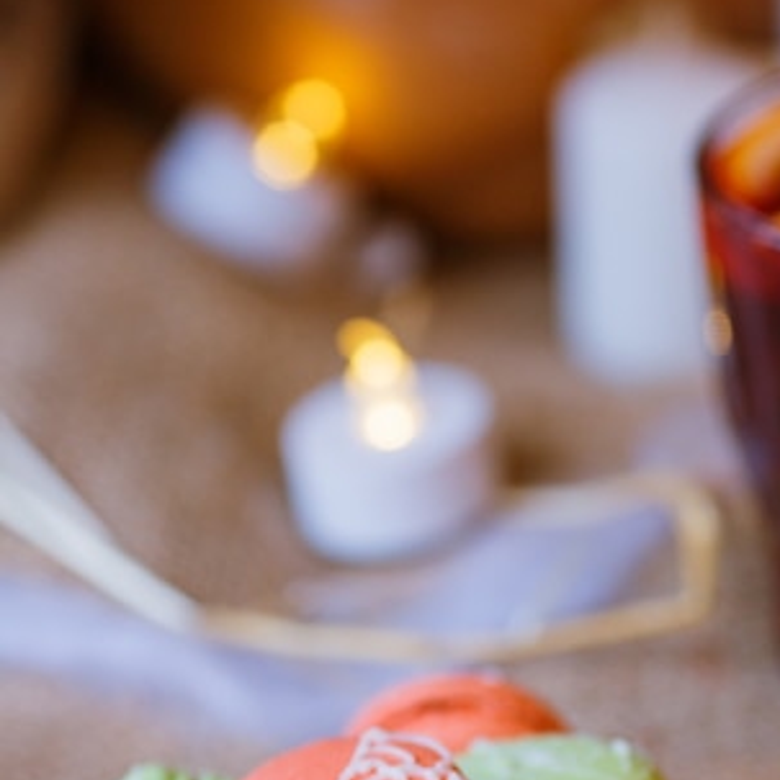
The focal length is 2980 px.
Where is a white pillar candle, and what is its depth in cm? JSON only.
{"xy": [634, 204], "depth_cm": 68.8}
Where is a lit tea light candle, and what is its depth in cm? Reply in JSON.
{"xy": [387, 451], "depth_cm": 63.0}
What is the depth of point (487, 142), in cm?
73.7
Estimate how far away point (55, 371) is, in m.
0.63
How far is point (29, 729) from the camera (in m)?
0.56
